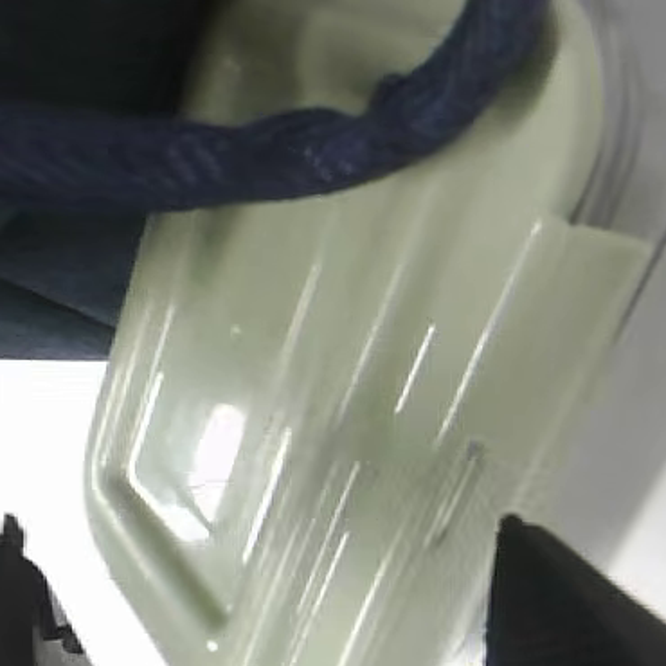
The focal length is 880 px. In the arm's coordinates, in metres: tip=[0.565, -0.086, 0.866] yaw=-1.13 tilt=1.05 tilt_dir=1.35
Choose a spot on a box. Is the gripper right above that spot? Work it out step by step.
Box: pixel (373, 395)
Where the gripper would land: (424, 574)
Offset right in the picture ≈ -0.003 m
Offset up in the picture ≈ 0.028 m
Picture right, in the arm's axes = (cos(yaw), sin(yaw)) = (cos(-1.13), sin(-1.13)) = (0.427, -0.904)
Picture up, in the arm's axes = (-sin(yaw), cos(yaw)) = (0.904, 0.427)
Move = offset right × picture right + offset up × picture up = -0.003 × (0.427, -0.904) + 0.028 × (0.904, 0.427) = (0.024, 0.015) m
Goal = tip + move = (0.565, -0.086) + (0.024, 0.015) = (0.589, -0.071) m
Distance to move = √(0.024² + 0.015²) = 0.028 m
Lined up (within 0.02 m)? 0.028 ≥ 0.02, so no
